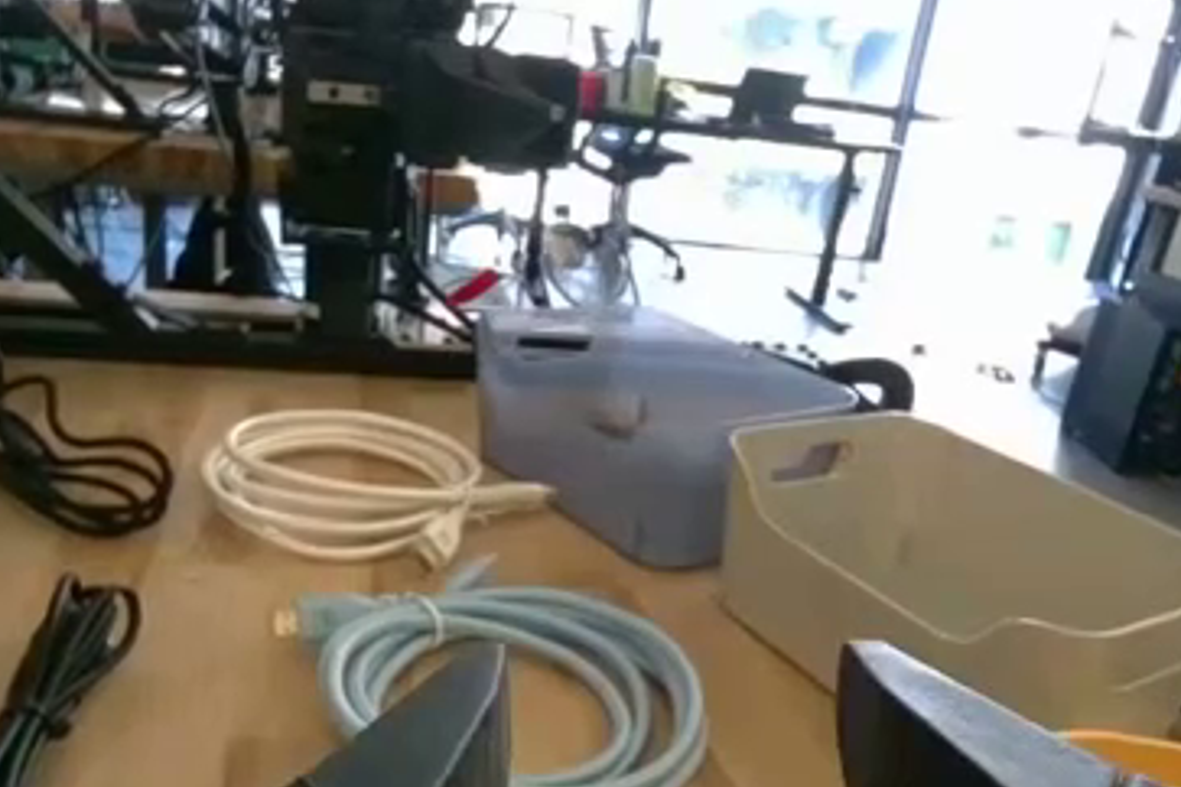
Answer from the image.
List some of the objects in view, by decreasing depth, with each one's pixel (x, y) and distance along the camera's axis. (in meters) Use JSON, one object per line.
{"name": "gray plastic bin", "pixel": [492, 398], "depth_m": 0.609}
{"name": "coiled white cable", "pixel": [333, 521], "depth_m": 0.515}

